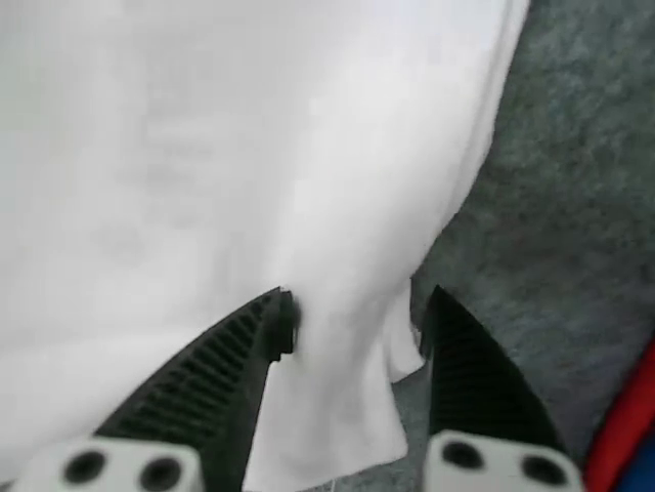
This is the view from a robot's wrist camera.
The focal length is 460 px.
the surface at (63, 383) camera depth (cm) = 15.1
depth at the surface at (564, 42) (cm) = 10.7
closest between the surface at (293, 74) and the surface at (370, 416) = surface at (293, 74)
